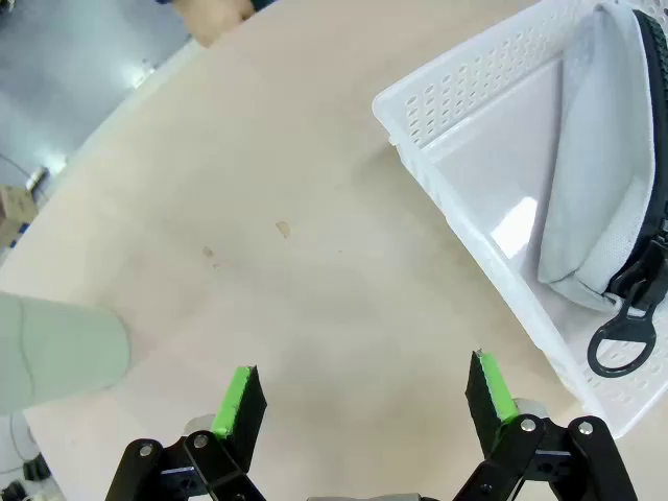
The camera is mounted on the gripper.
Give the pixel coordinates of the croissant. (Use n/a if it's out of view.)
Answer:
n/a
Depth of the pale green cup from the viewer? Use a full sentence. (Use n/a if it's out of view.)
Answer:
From where the picture was taken, the pale green cup is about 18.5 cm away.
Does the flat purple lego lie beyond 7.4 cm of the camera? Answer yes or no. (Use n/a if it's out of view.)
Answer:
n/a
